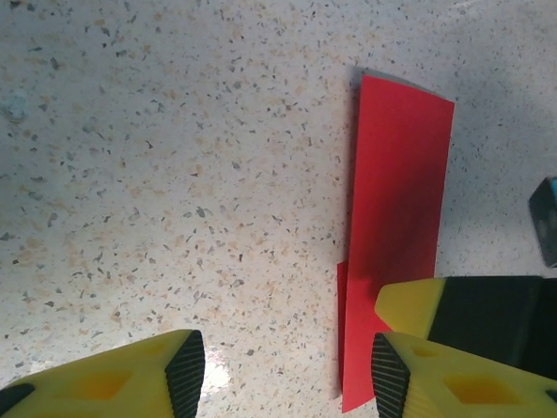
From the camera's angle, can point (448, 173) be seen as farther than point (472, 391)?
Yes

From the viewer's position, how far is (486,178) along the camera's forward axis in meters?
0.304

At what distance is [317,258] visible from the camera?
19.8 cm

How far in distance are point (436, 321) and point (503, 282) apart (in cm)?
3.2

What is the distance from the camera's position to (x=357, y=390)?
0.221 metres

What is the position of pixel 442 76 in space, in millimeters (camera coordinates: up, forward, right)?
(93, 254, 115)

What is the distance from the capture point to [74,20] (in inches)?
4.88

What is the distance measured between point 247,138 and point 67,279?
92 mm

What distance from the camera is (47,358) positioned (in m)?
0.127

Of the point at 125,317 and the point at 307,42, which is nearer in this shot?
the point at 125,317

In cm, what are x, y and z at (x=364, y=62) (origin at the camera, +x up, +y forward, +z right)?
(8.3, 20.8, 4.9)

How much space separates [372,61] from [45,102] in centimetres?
16.7

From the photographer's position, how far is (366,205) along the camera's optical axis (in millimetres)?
211

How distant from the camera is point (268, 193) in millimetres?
176

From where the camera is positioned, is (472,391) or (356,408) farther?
(356,408)

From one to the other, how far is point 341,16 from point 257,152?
0.091 m

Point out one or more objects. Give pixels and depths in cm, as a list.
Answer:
- long red rectangle (400, 177): 22.7 cm

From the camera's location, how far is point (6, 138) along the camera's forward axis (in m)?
0.116
